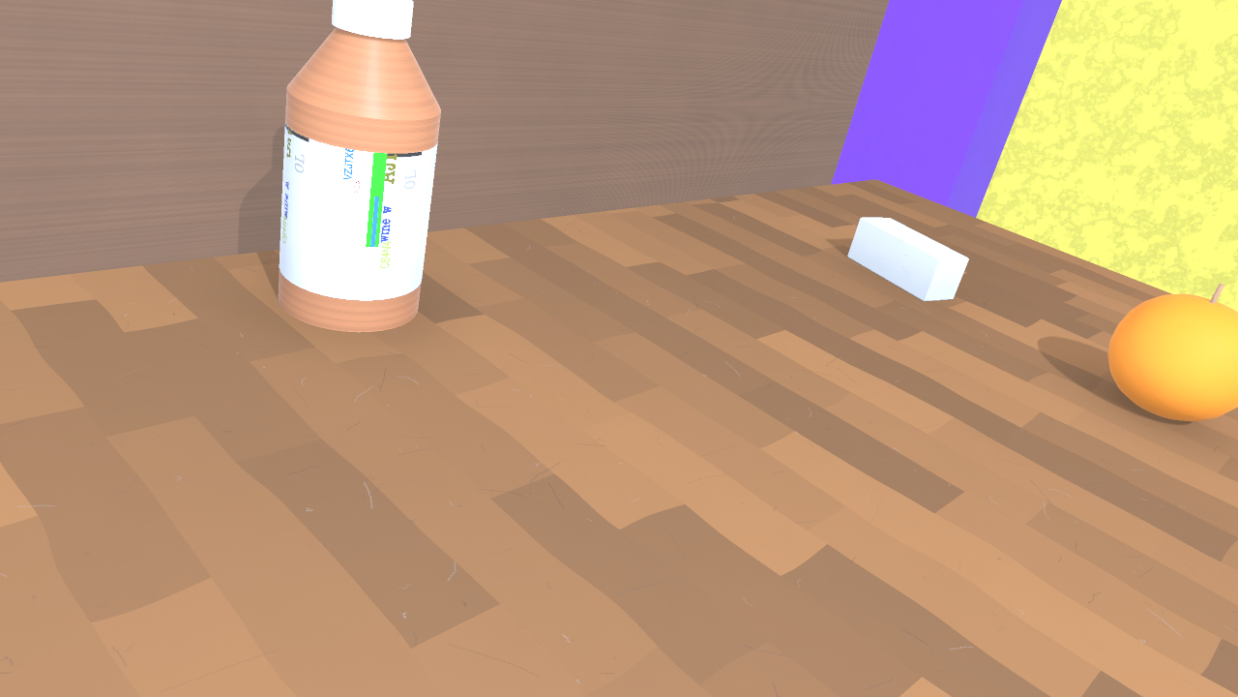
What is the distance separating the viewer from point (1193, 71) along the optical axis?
2.700 m

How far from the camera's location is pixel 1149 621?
31.2 centimetres

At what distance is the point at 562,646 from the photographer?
0.807 feet

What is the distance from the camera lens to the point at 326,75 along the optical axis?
34.1cm

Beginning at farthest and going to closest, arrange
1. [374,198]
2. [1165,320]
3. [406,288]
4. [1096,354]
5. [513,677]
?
[1096,354]
[1165,320]
[406,288]
[374,198]
[513,677]

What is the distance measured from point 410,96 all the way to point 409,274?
0.075m

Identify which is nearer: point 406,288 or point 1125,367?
point 406,288

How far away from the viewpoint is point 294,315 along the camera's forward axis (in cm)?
38.0

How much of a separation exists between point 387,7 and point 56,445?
190 millimetres

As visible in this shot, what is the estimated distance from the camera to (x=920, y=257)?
56.6cm

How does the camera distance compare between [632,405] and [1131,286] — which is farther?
[1131,286]

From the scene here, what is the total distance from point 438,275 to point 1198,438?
398mm

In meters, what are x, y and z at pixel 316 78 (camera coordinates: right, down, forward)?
(-0.115, -0.102, 0.342)

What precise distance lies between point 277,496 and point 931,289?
425 mm

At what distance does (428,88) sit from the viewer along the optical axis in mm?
365

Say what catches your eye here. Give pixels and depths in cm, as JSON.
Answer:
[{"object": "box", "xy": [907, 258], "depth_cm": 57.4}]

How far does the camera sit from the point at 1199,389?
444mm

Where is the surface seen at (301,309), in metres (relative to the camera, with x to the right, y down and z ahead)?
(-0.133, -0.016, 0.377)
